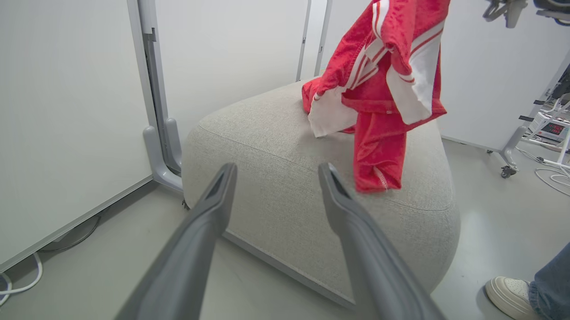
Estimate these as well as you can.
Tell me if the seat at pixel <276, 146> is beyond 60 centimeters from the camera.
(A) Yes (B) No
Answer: (B)
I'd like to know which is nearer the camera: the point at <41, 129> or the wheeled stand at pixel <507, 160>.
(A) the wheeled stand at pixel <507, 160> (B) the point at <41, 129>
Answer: (B)
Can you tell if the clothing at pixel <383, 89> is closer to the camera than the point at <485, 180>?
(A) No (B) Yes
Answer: (B)
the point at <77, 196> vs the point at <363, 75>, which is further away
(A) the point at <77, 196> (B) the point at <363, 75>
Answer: (A)
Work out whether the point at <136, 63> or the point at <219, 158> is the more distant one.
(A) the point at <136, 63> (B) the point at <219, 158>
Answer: (A)
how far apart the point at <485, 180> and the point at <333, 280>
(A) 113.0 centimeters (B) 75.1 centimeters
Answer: (A)
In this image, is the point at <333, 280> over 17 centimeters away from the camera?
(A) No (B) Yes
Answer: (B)
